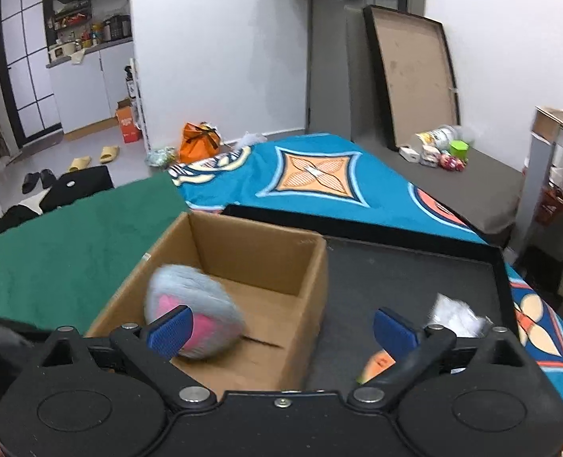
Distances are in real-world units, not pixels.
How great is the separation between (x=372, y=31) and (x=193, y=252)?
67.3 cm

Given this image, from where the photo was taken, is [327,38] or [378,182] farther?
[327,38]

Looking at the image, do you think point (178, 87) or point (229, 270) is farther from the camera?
point (178, 87)

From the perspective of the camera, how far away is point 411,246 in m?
0.366

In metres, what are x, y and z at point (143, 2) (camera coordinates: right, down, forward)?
(-0.602, -0.999, 0.909)

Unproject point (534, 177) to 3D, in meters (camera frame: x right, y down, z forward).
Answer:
(0.404, -0.086, 0.341)

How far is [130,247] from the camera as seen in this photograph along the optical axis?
0.403 m

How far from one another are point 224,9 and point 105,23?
5.188 feet

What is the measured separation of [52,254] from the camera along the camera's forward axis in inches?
15.21

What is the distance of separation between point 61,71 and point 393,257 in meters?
2.626

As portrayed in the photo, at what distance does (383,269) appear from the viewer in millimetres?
350

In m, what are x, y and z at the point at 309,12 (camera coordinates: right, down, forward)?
(0.146, -1.133, 1.243)

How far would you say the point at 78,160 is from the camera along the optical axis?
1510 millimetres

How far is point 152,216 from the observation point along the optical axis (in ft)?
1.496

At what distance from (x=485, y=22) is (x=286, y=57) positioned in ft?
3.443

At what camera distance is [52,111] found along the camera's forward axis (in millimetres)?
2059

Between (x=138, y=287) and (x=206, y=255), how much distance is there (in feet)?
0.338

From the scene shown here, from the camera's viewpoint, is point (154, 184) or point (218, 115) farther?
point (218, 115)

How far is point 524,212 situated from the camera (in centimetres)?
42.8

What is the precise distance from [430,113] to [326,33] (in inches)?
31.99

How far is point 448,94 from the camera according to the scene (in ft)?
2.498

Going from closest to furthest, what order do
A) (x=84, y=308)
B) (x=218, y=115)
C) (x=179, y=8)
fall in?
(x=84, y=308) → (x=179, y=8) → (x=218, y=115)

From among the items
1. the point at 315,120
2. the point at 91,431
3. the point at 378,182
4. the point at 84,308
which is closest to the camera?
the point at 91,431
